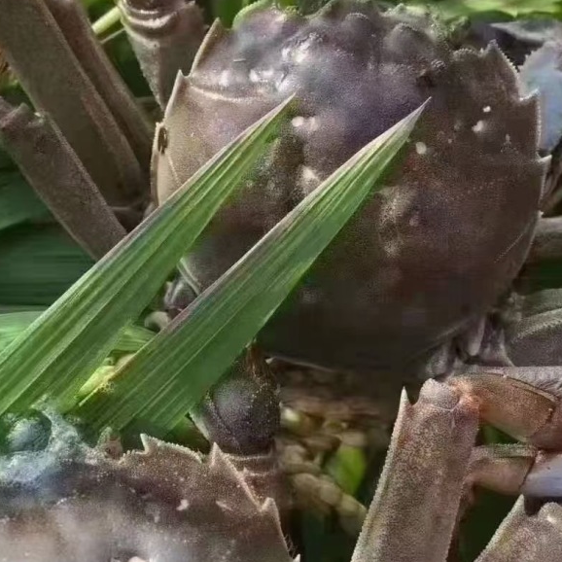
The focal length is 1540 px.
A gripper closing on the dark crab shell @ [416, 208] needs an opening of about 0.065 metres.
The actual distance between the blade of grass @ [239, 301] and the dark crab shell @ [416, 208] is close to 0.041 metres.
